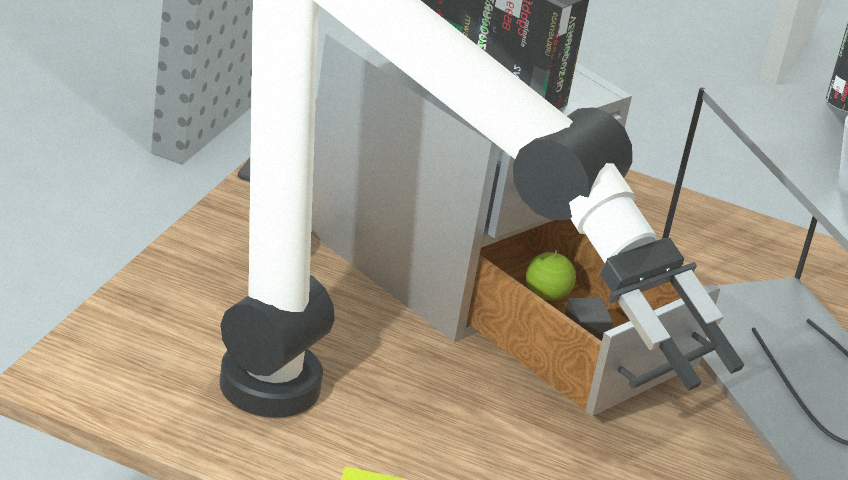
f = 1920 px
Comparing point column 514, row 10 and point column 2, row 88, the smaller distance from the camera belongs to point column 514, row 10.
The distance from the camera to point column 524, row 293 is 235 centimetres.
Looking through the camera, point column 496, row 323 is about 241 centimetres away.
The depth of point column 453, row 347 is 243 centimetres.
